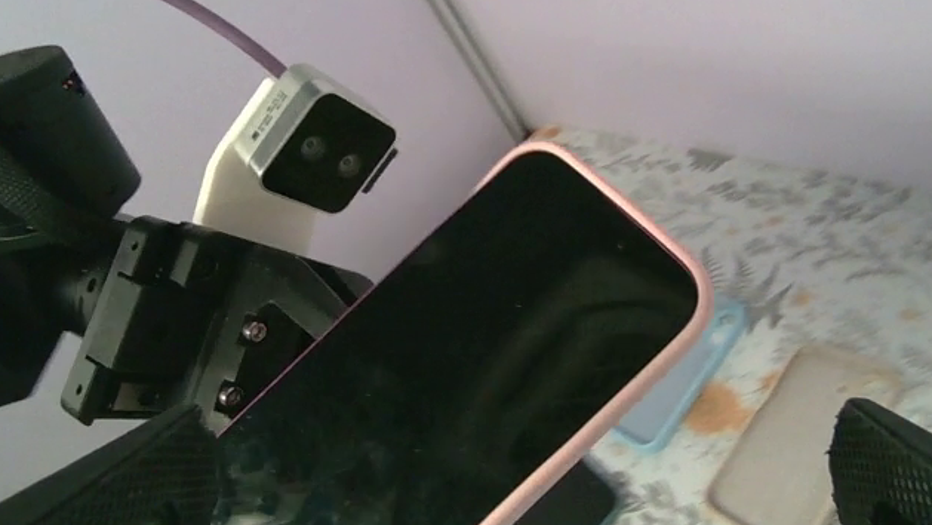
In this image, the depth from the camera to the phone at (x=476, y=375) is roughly 16 cm.
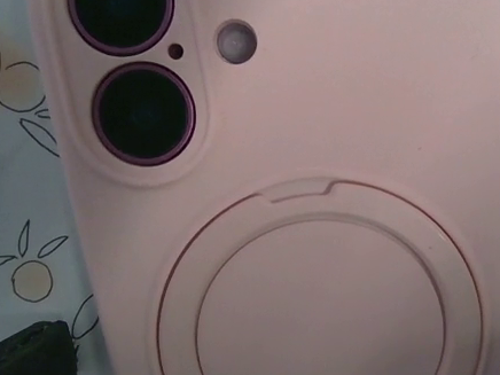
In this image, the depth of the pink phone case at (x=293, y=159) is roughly 8 cm.
